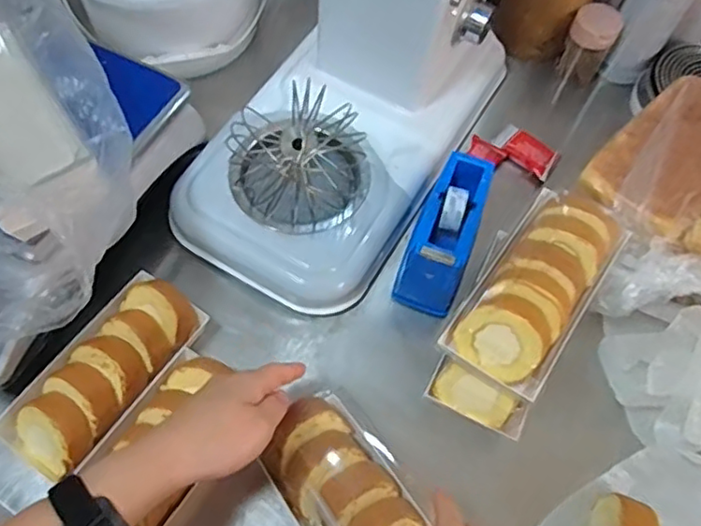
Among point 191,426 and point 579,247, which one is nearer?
point 191,426

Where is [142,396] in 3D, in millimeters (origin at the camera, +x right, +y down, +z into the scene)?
(-181, 116, 533)

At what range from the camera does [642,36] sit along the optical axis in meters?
0.745

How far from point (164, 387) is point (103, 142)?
0.212 m

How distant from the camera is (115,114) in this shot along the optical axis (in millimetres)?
504

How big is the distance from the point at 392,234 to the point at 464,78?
20.9cm

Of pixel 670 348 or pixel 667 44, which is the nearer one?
pixel 670 348

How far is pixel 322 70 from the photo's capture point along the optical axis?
0.716 meters

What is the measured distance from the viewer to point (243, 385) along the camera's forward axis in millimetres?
429

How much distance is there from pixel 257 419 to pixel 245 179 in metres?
0.290

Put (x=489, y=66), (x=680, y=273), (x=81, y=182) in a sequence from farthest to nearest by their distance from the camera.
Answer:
1. (x=489, y=66)
2. (x=680, y=273)
3. (x=81, y=182)

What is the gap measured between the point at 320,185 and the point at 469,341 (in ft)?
0.711

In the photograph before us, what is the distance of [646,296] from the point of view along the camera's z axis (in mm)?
572

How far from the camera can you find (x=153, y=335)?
0.545m

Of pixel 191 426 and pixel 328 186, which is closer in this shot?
pixel 191 426

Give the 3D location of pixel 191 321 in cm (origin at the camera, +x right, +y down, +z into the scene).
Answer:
(-14.7, 5.4, 56.8)

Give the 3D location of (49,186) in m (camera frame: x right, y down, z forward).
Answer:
(-0.226, -0.057, 0.455)

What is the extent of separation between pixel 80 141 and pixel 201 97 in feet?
1.103

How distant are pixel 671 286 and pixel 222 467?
1.346ft

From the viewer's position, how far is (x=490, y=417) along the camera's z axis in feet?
1.804

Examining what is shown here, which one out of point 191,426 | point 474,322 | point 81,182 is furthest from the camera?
point 474,322

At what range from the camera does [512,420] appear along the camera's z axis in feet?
1.823

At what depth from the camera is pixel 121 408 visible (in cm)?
52.2
